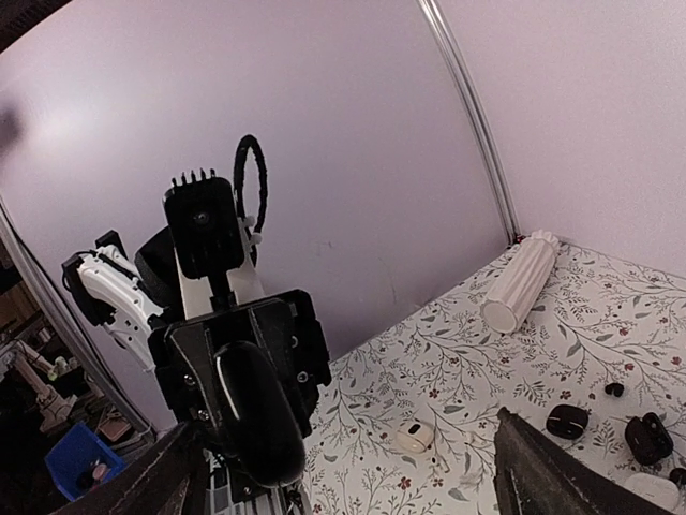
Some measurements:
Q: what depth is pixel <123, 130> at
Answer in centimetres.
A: 57.8 centimetres
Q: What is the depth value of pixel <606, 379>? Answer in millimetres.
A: 397 millimetres
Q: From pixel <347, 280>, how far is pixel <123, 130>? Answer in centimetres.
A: 55.6 centimetres
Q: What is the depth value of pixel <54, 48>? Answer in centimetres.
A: 48.3 centimetres
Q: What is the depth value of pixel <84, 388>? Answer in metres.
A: 1.044 metres
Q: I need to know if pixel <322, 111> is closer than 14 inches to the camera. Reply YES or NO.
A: NO
